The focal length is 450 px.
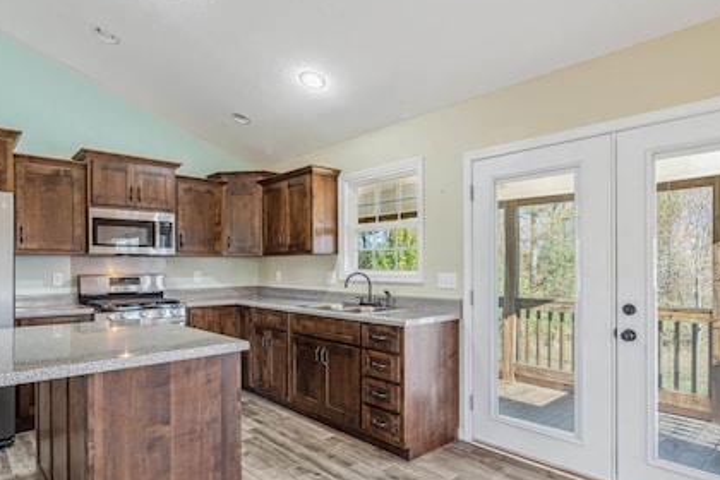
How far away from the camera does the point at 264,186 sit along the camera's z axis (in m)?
4.92

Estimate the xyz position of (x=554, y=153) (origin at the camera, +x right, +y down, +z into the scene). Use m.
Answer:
(1.21, -0.54, 2.89)

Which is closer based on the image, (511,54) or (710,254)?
(710,254)

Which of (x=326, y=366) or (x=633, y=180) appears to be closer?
(x=633, y=180)

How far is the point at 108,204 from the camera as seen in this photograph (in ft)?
13.0

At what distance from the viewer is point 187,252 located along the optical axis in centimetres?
459

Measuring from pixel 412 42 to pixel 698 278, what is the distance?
2114mm

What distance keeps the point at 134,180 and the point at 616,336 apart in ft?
13.2

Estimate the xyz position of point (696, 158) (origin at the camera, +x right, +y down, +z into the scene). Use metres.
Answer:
(1.73, -0.41, 2.40)

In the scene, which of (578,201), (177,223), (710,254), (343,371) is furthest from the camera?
(177,223)

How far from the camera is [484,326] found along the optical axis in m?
3.19

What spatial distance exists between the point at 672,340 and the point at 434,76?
218cm

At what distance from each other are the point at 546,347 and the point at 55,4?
4.28 m

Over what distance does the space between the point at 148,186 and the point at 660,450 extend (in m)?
4.37

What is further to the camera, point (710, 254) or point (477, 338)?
point (477, 338)

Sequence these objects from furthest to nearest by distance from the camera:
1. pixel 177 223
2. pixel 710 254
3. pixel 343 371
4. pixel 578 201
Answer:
pixel 177 223 > pixel 343 371 > pixel 578 201 > pixel 710 254

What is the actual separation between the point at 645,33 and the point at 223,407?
2.88 m

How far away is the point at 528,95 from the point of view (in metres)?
3.03

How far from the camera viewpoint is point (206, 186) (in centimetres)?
477

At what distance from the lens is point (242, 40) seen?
10.8 ft

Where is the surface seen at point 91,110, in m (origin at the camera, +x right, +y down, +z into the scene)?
(-2.62, -1.25, 4.34)

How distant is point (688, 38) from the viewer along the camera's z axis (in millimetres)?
2419

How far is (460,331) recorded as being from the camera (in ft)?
11.0
